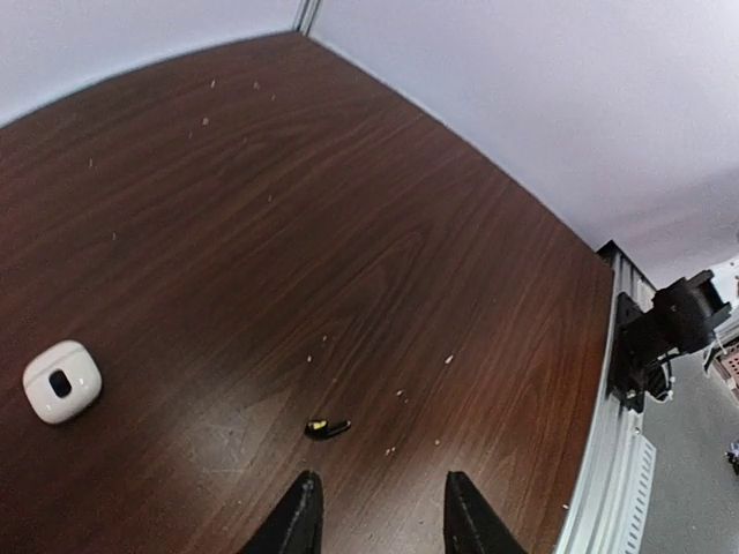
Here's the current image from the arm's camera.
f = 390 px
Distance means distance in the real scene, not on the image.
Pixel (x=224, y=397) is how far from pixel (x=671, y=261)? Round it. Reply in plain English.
approx 0.70 m
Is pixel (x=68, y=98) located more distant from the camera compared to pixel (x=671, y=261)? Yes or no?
no
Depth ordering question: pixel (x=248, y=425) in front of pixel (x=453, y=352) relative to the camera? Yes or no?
yes
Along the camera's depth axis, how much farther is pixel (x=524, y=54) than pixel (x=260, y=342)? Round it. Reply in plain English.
Something like 0.22 m.
